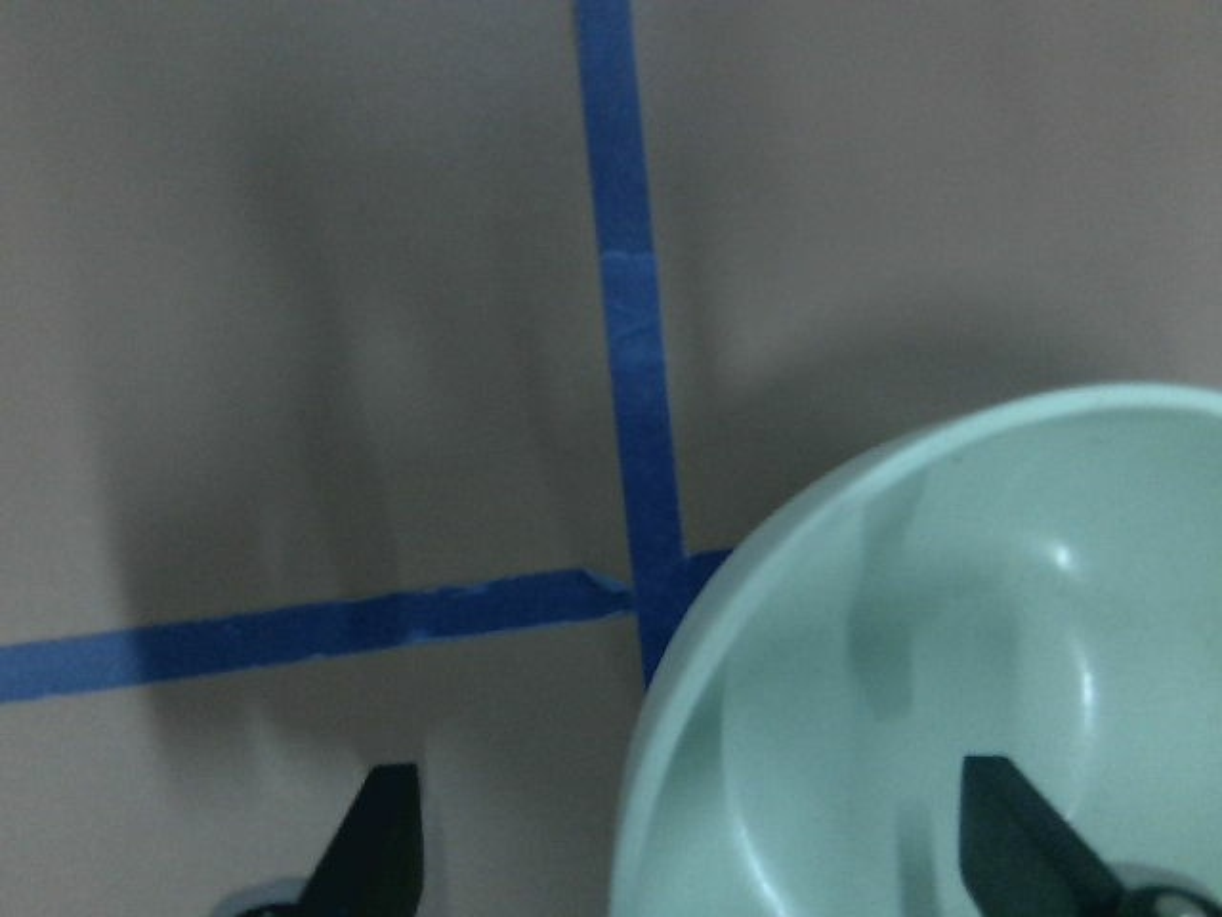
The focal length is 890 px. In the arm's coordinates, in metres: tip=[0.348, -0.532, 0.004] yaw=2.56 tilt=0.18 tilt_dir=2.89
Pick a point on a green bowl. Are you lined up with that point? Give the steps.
Green bowl: pixel (999, 583)
Spot straight below the gripper: (685, 779)
Error right in the image ≈ 0.059 m
Error up in the image ≈ 0.034 m
Image right, in the arm's axes = (cos(yaw), sin(yaw)) = (cos(2.56), sin(2.56)) = (-0.836, 0.549)
Image up, in the arm's axes = (-sin(yaw), cos(yaw)) = (-0.549, -0.836)
Move = error right × image right + error up × image up = 0.059 × (-0.836, 0.549) + 0.034 × (-0.549, -0.836) = (-0.068, 0.004) m
Goal = tip + move = (0.348, -0.532) + (-0.068, 0.004) = (0.280, -0.528) m
Length of the move = √((-0.068)² + 0.004²) = 0.068 m
Lined up (within 0.02 m)? 0.068 ≥ 0.02, so no
